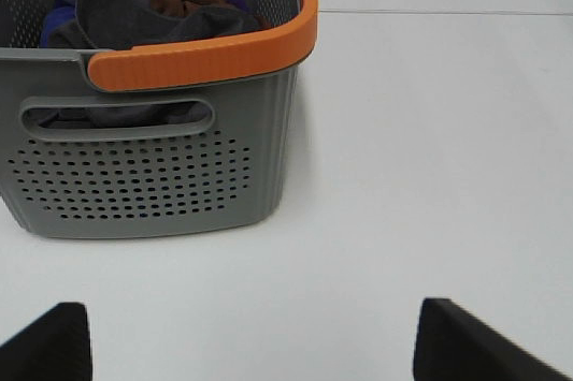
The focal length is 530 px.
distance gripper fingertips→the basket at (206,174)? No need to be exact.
11 inches
